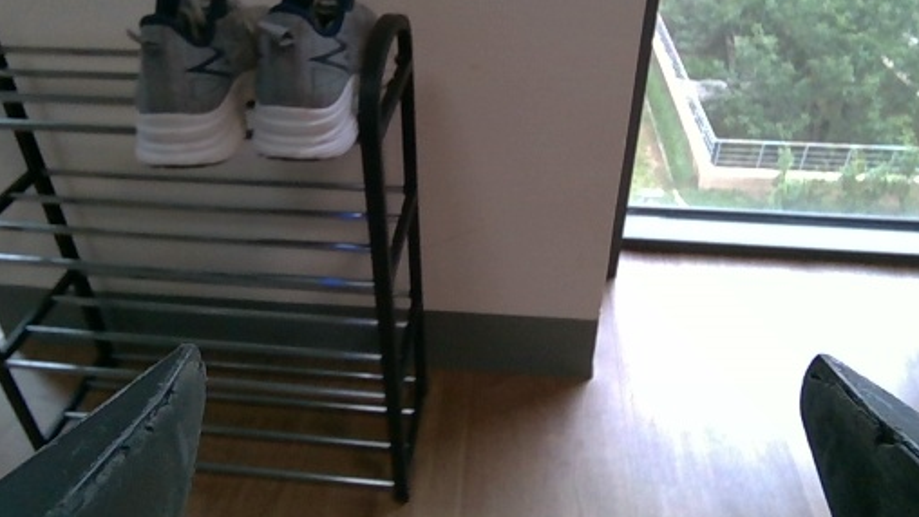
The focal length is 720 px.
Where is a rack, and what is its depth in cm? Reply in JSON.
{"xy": [85, 270], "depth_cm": 91.4}
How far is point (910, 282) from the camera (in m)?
1.239
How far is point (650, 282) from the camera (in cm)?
126.2
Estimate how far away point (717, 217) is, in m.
1.359
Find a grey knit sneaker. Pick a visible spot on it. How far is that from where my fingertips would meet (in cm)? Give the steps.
Where the fingertips would meet: at (502, 372), depth: about 10.0 cm
Grey knit sneaker: at (198, 47), depth: about 57.7 cm
Ahead = object depth - fingertip depth = 57.7 - 10.0 = 47.7 cm
Right of the fingertips: about -20.7 cm
Down from the fingertips: about -15.4 cm
Straight-line distance = sqrt(ahead^2 + right^2 + down^2) = sqrt(47.7^2 + (-20.7)^2 + (-15.4)^2) = 54.2 cm
